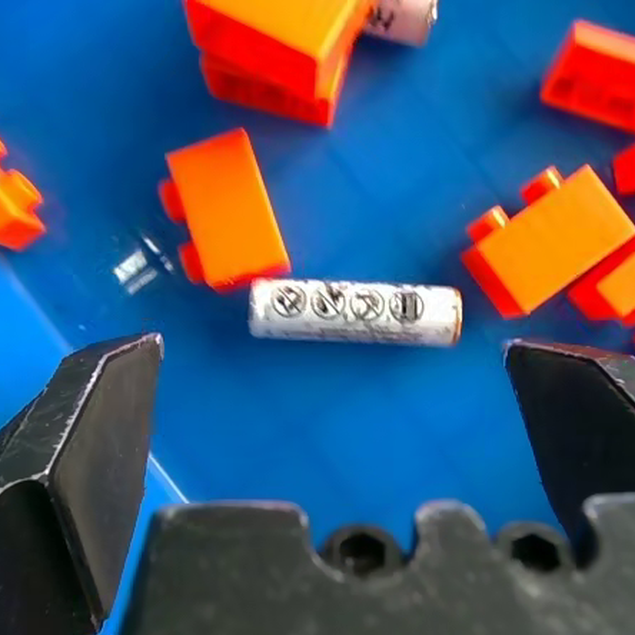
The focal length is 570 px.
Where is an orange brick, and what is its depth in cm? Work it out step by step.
Pixel: (223, 210)
Edge pixels: (203, 140), (249, 278)
Span in the image = √((249 - 203)² + (278 - 140)²) = 145 px
True span ≈ 3.9 cm
Depth = focal length × true span / span in the image = 570 × 3.9 / 145 = 15.3 cm
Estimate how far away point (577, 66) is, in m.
0.150
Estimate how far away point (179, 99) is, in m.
0.165
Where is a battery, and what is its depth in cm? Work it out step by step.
Pixel: (355, 313)
Edge pixels: (249, 306), (463, 317)
Span in the image = √((463 - 249)² + (317 - 306)²) = 214 px
True span ≈ 5.5 cm
Depth = focal length × true span / span in the image = 570 × 5.5 / 214 = 14.6 cm
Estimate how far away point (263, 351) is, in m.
0.161
